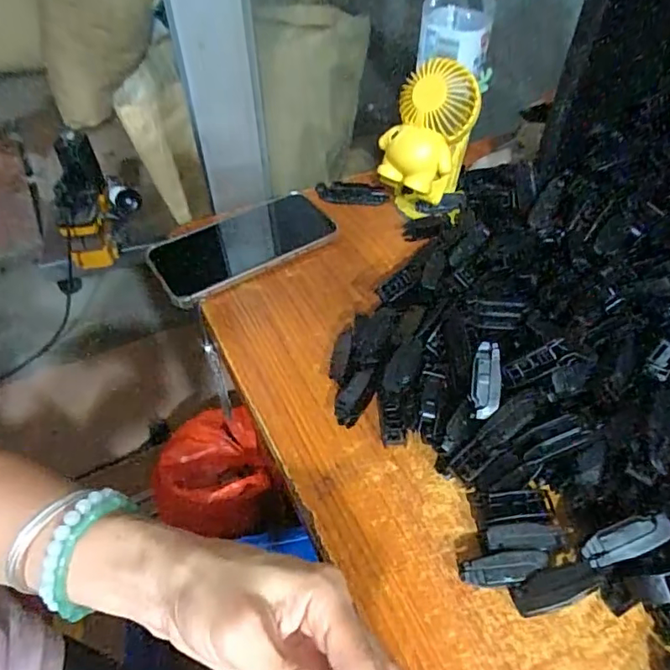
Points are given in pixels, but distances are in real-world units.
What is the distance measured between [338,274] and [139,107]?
0.327m

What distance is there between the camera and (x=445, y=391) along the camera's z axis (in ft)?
1.149

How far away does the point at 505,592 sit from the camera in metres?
0.293

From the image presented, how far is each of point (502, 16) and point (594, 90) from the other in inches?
29.24

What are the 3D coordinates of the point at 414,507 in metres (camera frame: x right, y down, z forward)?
(0.051, 0.109, 0.326)

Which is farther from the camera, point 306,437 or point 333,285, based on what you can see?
point 333,285

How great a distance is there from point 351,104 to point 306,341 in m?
0.635

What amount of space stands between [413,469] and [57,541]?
20.8cm

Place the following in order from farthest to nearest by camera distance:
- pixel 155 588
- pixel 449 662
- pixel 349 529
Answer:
pixel 349 529
pixel 449 662
pixel 155 588

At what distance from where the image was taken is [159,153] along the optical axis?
2.096ft

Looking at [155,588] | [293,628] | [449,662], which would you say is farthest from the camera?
[449,662]

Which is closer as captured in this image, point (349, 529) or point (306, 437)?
point (349, 529)

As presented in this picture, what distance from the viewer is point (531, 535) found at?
11.68 inches

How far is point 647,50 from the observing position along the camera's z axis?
1.359 ft

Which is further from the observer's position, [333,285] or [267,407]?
[333,285]

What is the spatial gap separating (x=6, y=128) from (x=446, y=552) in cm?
203.8

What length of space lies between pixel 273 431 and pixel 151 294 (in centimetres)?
99.7

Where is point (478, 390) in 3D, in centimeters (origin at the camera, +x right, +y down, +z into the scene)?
(9.1, 3.5, 32.3)

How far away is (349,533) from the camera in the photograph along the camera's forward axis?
1.036 ft

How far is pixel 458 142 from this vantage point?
45.1 cm

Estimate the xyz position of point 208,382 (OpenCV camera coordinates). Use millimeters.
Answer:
(-261, 98, 1076)

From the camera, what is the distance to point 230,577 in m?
0.222

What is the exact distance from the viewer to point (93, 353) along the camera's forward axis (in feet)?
3.867
